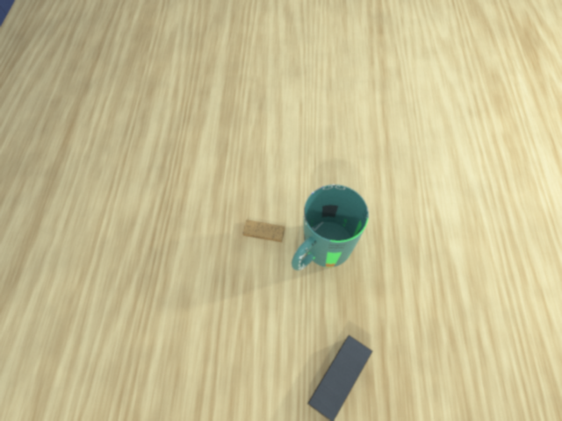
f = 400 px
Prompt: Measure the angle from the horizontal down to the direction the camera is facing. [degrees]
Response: 62

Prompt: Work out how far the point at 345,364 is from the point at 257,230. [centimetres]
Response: 19.2

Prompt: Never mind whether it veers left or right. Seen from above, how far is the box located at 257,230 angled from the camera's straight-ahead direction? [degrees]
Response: 78

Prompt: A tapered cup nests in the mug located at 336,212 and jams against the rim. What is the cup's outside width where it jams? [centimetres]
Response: 6.8

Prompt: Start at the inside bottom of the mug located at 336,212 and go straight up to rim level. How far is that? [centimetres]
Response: 8.6

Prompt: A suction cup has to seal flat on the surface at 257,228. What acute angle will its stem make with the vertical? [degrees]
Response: 0

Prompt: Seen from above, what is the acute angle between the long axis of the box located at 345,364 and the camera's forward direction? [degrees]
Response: 36

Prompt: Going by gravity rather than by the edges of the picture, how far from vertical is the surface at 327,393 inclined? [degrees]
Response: 90

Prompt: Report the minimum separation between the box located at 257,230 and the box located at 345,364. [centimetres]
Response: 14.0

